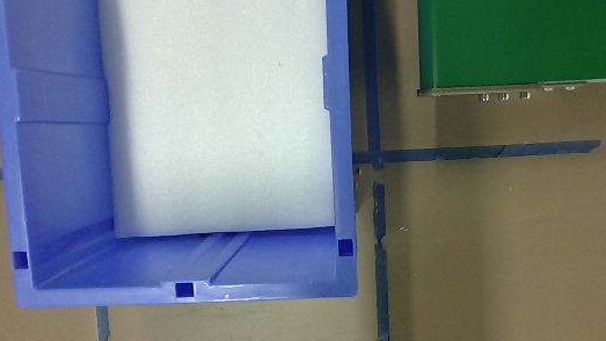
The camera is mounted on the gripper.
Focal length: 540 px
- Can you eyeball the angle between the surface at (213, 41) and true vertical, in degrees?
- ~88 deg
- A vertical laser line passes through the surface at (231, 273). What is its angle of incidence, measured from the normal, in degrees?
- ~87 deg
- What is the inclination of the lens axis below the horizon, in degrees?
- ~82 deg
